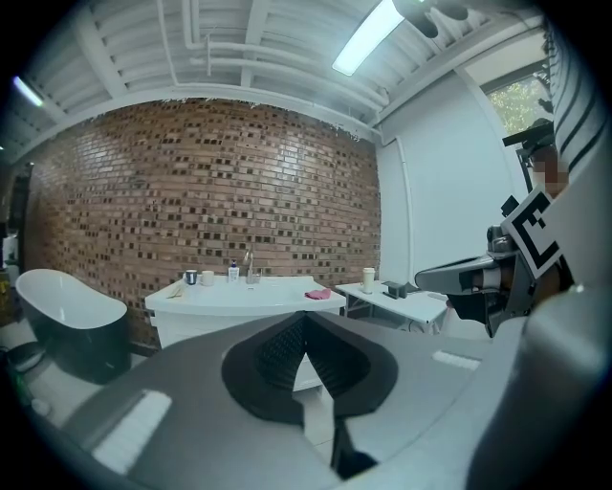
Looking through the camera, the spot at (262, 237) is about 3.6 ft away.
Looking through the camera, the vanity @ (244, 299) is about 2.3 ft away.
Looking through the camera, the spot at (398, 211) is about 4.6 ft away.
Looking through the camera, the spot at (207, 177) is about 3.1 ft away.
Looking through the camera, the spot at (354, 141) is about 4.9 ft away.
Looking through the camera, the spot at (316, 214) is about 4.2 ft away.
